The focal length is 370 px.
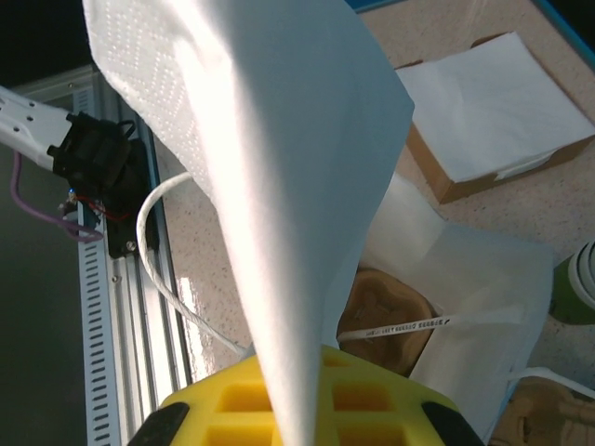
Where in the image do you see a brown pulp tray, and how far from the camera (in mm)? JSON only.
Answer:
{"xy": [386, 311], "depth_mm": 441}

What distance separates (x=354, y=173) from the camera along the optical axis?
8.7 centimetres

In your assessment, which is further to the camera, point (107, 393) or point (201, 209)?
point (201, 209)

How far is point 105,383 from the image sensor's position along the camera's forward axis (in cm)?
45.2

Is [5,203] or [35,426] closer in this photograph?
[35,426]

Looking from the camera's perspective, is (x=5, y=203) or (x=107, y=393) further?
(x=5, y=203)

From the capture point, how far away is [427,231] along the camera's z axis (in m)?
0.245

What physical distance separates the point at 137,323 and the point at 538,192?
0.573 metres

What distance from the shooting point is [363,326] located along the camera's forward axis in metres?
0.441

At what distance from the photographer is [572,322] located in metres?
0.405

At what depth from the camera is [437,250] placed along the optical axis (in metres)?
0.259

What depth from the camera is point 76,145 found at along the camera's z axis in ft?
1.392

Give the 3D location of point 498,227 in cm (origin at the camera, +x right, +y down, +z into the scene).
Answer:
(26.8, 0.1, 48.4)

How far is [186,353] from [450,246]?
1.172ft

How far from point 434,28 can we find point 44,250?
0.739m

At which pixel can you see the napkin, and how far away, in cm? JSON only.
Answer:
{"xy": [279, 186], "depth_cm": 5.9}

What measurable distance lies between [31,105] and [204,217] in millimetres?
242

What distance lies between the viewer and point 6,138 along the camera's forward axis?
1.314 ft

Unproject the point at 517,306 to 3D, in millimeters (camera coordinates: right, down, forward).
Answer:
(126, 46, 209)
